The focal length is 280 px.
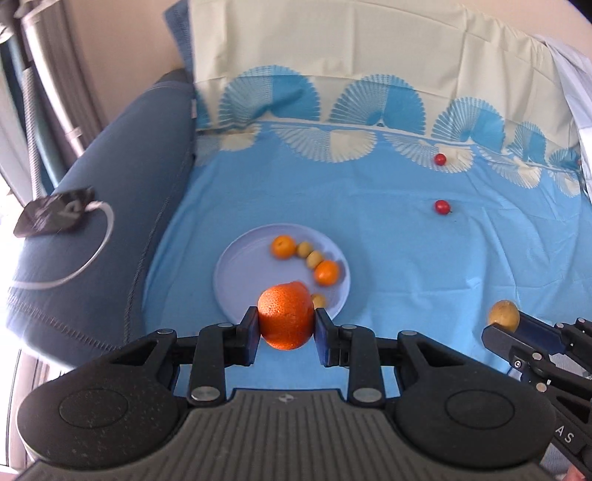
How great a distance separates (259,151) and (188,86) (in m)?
0.279

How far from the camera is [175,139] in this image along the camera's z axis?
51.7 cm

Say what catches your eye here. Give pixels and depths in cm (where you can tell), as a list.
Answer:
- large round orange citrus fruit [285,318]: 12.9 cm
- light blue patterned cloth [389,241]: 46.2 cm
- pale lilac round plate [236,273]: 41.1 cm
- yellow-brown round fruit [504,315]

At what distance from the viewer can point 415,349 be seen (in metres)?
0.081

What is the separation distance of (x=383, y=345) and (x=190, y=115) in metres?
0.657

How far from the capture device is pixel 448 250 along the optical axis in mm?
445

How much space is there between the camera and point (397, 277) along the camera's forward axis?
0.416m

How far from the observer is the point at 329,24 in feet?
1.580

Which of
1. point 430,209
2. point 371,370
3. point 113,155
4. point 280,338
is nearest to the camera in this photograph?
point 371,370

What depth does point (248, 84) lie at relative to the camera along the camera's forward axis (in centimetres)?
57.6

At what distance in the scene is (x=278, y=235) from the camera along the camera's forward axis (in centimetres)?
45.1

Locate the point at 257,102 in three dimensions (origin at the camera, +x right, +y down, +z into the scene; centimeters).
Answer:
(-7.7, -35.8, 60.6)

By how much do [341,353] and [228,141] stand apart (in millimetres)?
632

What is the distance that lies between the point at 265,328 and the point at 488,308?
41.7cm

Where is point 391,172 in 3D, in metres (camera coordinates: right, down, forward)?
(0.230, -0.169, 0.571)

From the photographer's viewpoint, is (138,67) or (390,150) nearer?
(390,150)

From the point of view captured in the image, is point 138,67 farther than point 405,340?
Yes

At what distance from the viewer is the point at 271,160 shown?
0.585 meters
